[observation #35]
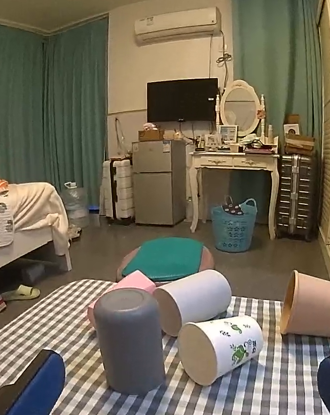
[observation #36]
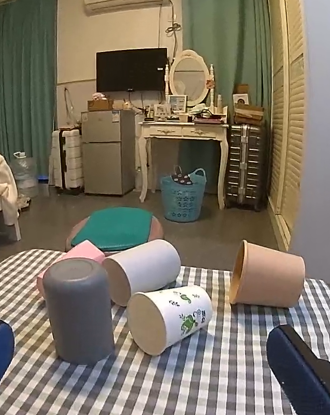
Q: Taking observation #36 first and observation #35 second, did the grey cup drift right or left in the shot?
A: right
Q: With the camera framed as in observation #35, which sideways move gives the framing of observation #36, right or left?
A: right
